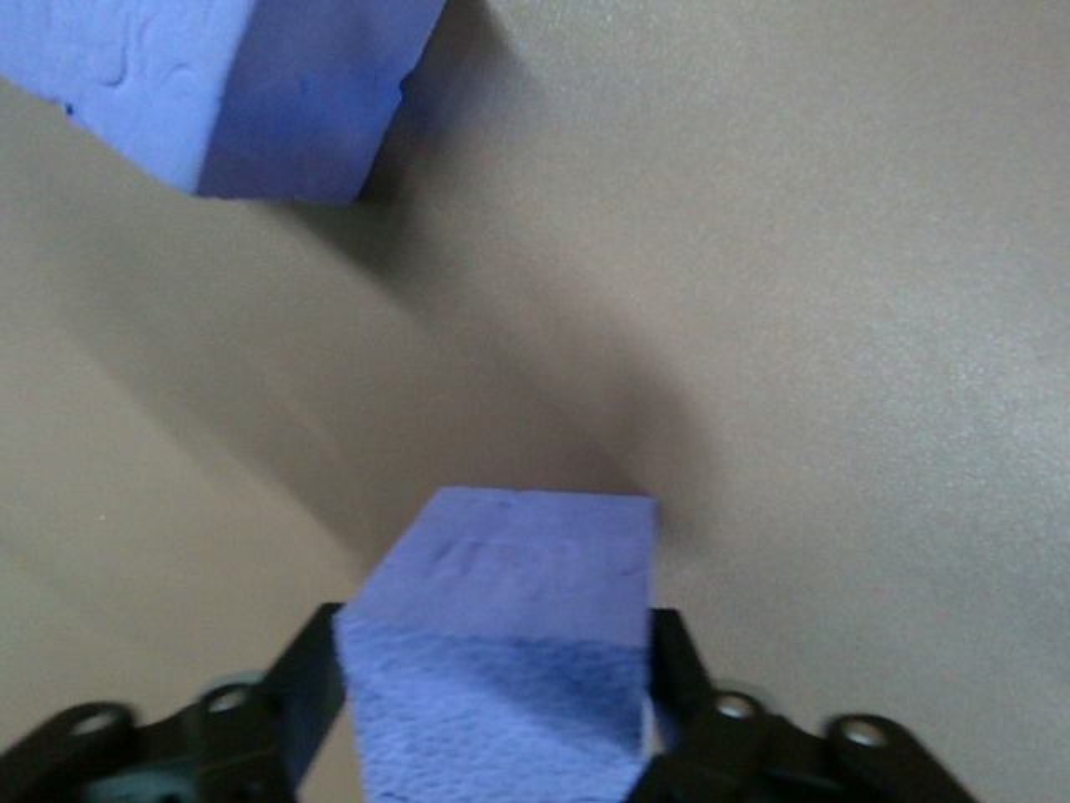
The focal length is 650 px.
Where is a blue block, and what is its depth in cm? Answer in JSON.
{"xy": [492, 643], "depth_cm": 11.3}
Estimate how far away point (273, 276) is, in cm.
17.1
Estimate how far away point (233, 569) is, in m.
0.205
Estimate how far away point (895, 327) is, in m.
0.143
